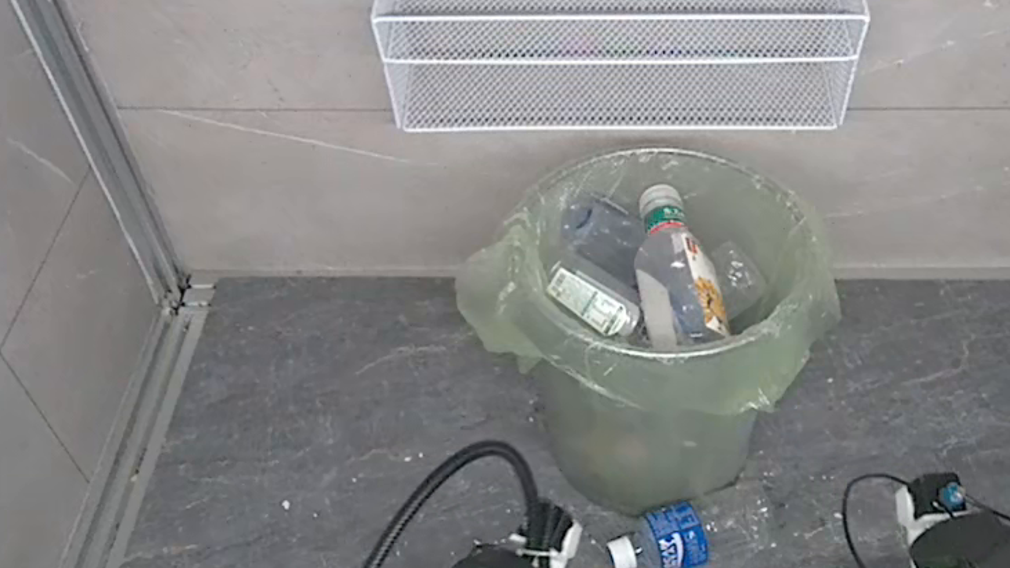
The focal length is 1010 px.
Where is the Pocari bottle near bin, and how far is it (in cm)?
(677, 539), 93.8 cm
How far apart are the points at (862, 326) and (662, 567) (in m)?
0.42
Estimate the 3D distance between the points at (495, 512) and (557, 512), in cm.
29.1
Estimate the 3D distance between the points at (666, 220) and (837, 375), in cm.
32.5
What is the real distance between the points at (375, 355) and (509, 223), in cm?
35.0
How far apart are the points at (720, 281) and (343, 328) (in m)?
0.49
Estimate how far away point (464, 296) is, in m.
0.91
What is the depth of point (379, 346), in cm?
116.4
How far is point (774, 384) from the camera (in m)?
0.88
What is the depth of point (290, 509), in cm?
102.5
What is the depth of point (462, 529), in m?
1.01
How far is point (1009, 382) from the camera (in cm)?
113.5
